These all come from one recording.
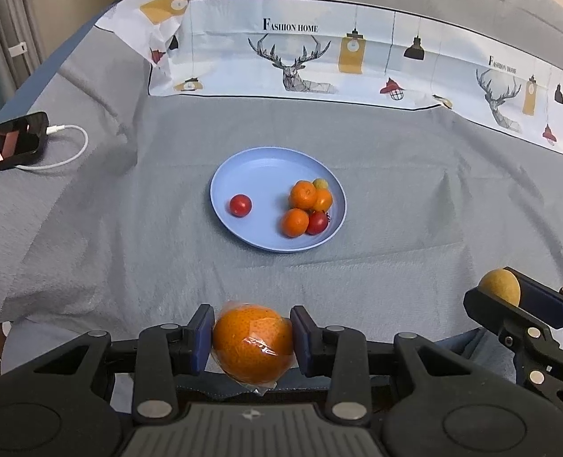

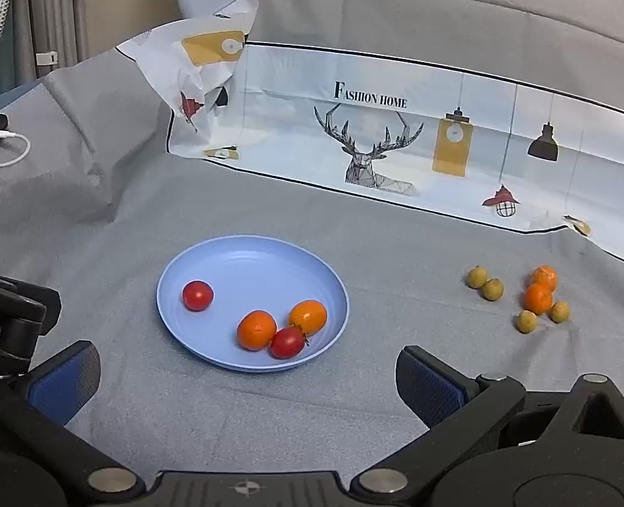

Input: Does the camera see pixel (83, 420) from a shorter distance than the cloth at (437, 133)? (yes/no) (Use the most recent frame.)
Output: yes
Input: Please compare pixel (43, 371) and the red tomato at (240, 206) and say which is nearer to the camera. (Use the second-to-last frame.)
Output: Pretty sure it's pixel (43, 371).
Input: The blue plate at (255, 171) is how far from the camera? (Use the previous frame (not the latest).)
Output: It's roughly 19.8 inches from the lens.
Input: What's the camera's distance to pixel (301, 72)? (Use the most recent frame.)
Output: The camera is 29.6 inches from pixel (301, 72).
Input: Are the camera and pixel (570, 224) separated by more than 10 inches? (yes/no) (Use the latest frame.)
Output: yes
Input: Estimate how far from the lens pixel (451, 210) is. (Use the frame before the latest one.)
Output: Around 20.2 inches.
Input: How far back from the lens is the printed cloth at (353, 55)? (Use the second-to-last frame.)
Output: The printed cloth at (353, 55) sits about 27.9 inches away.
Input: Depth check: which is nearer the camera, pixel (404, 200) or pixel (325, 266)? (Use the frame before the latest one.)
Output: The nearer one is pixel (325, 266).
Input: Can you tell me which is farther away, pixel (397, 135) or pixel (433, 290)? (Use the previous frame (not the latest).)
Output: Pixel (397, 135) lies farther out.
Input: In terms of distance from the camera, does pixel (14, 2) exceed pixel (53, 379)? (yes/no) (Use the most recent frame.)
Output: yes
